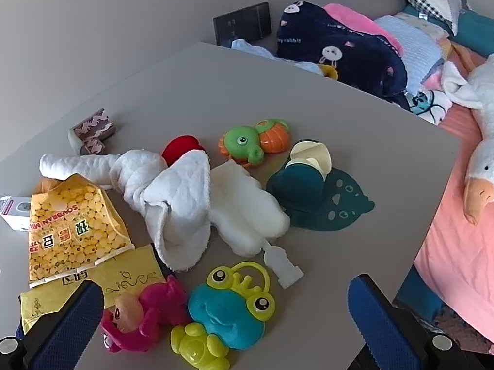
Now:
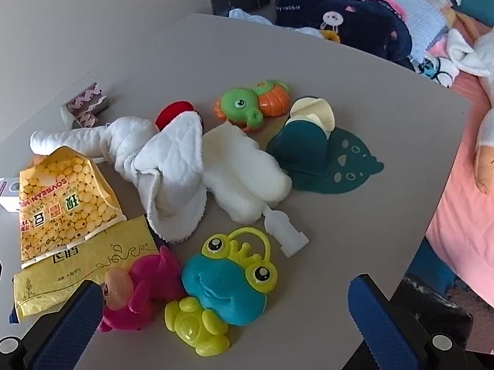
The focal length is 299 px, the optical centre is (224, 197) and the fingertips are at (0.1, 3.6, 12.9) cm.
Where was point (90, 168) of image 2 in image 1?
[101, 197]
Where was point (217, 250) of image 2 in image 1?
[221, 281]
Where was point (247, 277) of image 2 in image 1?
[248, 307]
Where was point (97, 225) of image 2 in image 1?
[106, 252]
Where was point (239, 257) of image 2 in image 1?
[241, 289]
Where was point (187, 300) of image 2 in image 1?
[192, 326]
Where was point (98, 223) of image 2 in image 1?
[108, 250]
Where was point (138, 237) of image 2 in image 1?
[146, 265]
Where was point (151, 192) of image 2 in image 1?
[159, 224]
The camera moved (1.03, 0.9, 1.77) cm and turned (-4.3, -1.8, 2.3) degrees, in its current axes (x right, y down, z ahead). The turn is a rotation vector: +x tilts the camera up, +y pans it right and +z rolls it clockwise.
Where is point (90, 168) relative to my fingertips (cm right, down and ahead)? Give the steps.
Match in image 1: (101, 197)
Lens distortion: too large to triangulate
Depth by eye ~ 21.4 cm
Right of the camera ~ -10.4 cm
Down from the camera ~ -2.2 cm
Offset = (right, down, depth) - fingertips = (-10.4, -2.2, 21.4) - (0.1, 3.6, 12.9) = (-10.5, -5.8, 8.5) cm
Between the fingers? no
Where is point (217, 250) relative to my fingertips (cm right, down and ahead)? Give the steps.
Match in image 1: (221, 281)
Lens distortion: small
With the camera's turn undone = (221, 281) rotated by (4.3, 1.8, -2.3) degrees = (233, 257)
Shift in x = 233 - 217 = 16 px
Pixels from centre = 233 - 224 = 9 px
Depth = (focal length * move right - pixels from centre * move ahead) / shift = (299 * 1.03 - 9 * 1.77) / 16 = (307.97 - 15.93) / 16 = 292.04 / 16 = 18.3 cm
Right of the camera = (x - centre x) * depth / focal length = (217 - 224) * 18.3 / 299 = -0.4 cm
Down from the camera = (y - centre y) * depth / focal length = (250 - 197) * 18.3 / 299 = 3.2 cm
Offset = (right, down, depth) - fingertips = (-0.4, 3.2, 18.3) - (0.1, 3.6, 12.9) = (-0.5, -0.4, 5.4) cm
Between the fingers? no
